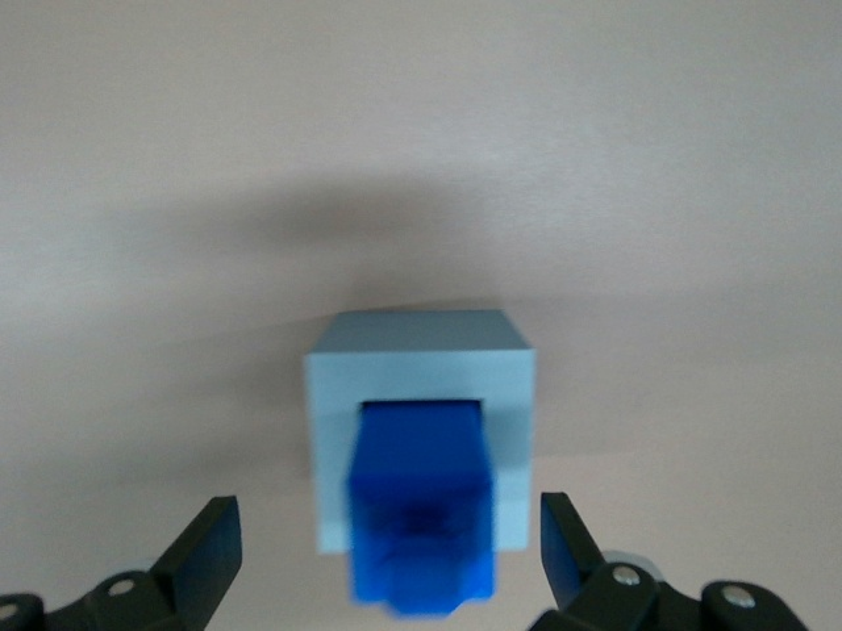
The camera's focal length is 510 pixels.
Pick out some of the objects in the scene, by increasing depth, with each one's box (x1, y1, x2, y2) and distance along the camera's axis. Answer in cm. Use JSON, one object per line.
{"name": "blue plastic block", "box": [347, 401, 495, 615], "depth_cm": 15.4}
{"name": "light blue box", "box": [305, 310, 535, 553], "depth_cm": 20.2}

